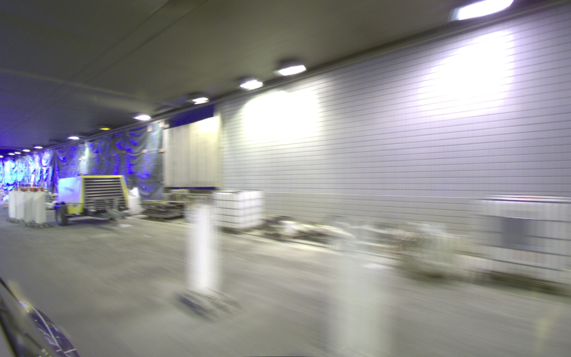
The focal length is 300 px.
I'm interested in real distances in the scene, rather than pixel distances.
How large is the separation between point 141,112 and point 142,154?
2.35 metres

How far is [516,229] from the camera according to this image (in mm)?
3949

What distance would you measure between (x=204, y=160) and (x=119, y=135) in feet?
25.8

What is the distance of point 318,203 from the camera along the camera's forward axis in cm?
786

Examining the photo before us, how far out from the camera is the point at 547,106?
194 inches

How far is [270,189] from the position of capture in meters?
9.08

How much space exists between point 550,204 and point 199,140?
401 inches

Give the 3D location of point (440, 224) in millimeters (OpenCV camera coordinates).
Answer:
(3126, 899, 5798)

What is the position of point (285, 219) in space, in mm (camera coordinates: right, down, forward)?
(106, 1084, 7888)

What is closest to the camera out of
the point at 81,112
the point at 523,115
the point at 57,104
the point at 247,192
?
the point at 523,115

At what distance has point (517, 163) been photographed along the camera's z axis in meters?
5.20

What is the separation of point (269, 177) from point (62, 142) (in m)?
20.6

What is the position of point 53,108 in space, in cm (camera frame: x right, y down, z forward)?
(-917, -270, 1195)

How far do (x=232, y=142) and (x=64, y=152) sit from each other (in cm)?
1848

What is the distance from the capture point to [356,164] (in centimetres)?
722

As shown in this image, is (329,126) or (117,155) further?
(117,155)

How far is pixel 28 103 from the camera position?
36.9ft

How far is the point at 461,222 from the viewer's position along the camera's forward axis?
566 cm

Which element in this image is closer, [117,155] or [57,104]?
[57,104]

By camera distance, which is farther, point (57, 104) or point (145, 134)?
point (145, 134)

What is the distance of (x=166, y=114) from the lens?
42.1 feet

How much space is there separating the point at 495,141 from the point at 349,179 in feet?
9.90

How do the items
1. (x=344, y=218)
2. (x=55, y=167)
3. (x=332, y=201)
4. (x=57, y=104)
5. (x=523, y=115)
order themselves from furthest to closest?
(x=55, y=167)
(x=57, y=104)
(x=332, y=201)
(x=344, y=218)
(x=523, y=115)
